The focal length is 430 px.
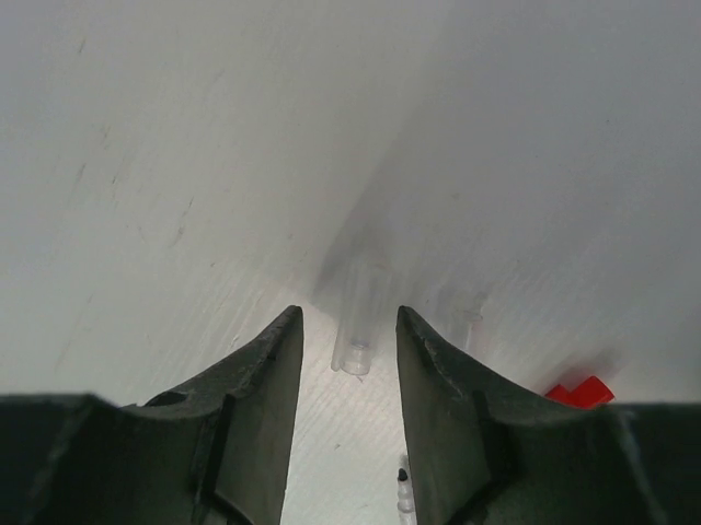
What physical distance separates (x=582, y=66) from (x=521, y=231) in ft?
0.166

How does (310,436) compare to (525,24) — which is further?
(310,436)

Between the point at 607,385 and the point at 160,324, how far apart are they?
0.550 ft

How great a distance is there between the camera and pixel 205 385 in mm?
80

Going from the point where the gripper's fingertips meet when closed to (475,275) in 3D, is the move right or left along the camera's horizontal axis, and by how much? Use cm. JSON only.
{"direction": "right", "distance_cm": 4.3}

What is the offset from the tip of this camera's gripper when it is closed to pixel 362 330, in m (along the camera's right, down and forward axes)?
(0.005, 0.008, 0.006)

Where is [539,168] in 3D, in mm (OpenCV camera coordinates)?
(57, -29, 131)

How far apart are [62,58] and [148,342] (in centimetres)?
11.3

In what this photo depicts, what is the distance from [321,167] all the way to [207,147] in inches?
1.69

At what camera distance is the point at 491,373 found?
88 mm

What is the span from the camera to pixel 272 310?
0.530 ft

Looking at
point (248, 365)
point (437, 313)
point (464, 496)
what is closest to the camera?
point (464, 496)

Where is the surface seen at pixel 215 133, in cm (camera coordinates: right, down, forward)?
(-4.9, -4.5, 15.1)

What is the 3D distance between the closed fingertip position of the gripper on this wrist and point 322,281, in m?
0.015

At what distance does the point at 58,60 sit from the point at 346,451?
0.184 meters

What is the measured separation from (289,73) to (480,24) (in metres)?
0.061

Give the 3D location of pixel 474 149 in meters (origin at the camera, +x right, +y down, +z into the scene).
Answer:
(0.038, -0.036, 0.134)

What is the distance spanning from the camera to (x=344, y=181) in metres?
0.145

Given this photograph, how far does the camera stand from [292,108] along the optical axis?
0.469ft

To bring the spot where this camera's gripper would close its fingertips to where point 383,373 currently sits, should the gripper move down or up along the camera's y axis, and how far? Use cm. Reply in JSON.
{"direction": "down", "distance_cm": 2.4}

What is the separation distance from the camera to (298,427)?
17.1cm

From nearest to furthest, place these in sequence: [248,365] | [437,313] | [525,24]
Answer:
[248,365] → [525,24] → [437,313]

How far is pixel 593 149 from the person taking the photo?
0.418 feet

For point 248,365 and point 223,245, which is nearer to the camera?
point 248,365

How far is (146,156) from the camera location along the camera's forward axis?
15.8 centimetres

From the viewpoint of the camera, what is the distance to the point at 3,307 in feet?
0.624

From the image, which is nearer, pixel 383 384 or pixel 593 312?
pixel 593 312
